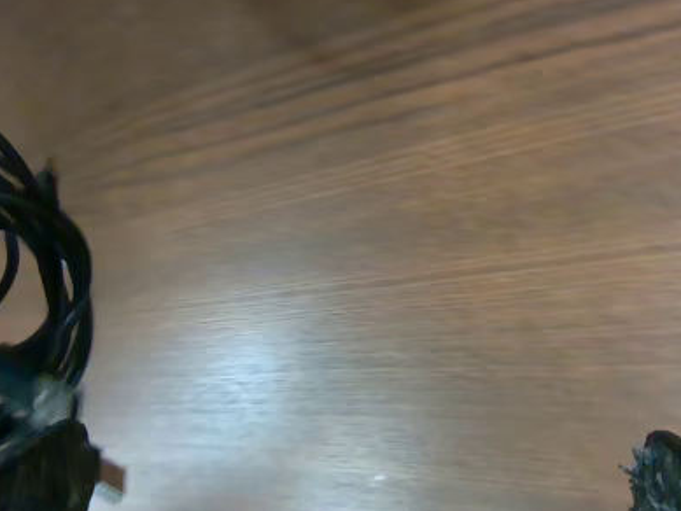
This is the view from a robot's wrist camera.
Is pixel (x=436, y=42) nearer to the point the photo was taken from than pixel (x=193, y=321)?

yes

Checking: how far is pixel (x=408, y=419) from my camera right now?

27.4 cm

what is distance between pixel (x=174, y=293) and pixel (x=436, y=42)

20.1 cm

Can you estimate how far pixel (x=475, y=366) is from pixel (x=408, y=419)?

4.9 cm

